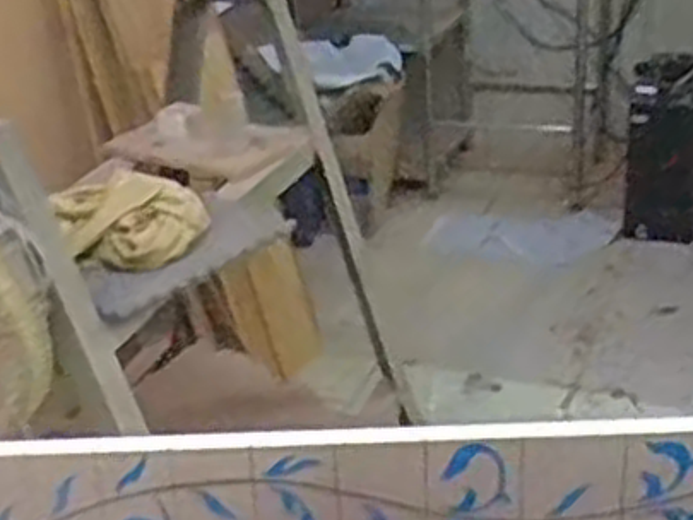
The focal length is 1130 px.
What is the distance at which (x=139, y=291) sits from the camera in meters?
1.240

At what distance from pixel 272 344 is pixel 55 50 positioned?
675mm

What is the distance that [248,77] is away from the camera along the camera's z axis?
7.739ft

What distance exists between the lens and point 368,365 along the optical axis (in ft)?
6.723

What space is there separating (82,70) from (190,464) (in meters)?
1.667

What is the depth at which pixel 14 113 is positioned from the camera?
190.6 cm

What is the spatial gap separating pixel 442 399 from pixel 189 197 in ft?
2.573

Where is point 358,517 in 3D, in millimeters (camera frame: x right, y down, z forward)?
(3, 80, 351)

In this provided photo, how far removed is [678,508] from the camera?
0.350 meters

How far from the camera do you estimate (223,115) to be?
158.4 cm

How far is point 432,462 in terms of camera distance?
344 mm

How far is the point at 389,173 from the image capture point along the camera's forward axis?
2721 mm

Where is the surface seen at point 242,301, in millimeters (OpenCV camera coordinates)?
(-195, 78, 2090)

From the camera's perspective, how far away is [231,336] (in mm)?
2110

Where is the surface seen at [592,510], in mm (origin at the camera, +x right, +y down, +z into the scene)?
(75, 77, 352)
